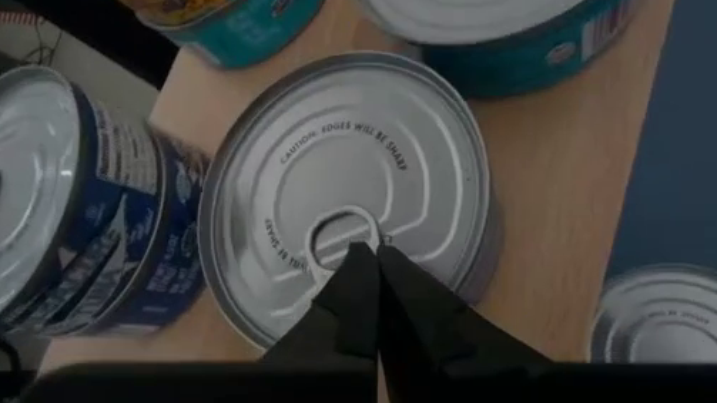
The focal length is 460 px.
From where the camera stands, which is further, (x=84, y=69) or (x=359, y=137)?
(x=84, y=69)

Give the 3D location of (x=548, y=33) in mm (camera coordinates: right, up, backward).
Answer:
(47, 42, -115)

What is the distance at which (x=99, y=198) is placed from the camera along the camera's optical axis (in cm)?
12.4

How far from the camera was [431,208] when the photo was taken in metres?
0.110

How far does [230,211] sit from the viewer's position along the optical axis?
0.130 metres

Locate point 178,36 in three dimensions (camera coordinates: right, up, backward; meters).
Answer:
(-0.069, 0.064, -0.173)

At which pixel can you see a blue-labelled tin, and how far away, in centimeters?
(13, 217), 12.6 centimeters

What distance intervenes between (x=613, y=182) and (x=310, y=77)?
0.088m

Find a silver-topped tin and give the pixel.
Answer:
(339,201)

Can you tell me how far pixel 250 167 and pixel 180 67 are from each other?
4.33 inches

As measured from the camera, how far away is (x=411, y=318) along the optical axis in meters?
0.074

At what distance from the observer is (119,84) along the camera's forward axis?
57.32 inches

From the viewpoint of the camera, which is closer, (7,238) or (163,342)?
(7,238)

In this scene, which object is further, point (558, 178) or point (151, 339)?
point (151, 339)

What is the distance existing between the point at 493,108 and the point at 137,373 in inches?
5.16

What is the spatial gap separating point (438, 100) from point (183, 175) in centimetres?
9.2

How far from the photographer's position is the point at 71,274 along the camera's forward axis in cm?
12.2

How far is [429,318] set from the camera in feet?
0.237

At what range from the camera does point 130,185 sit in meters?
0.133
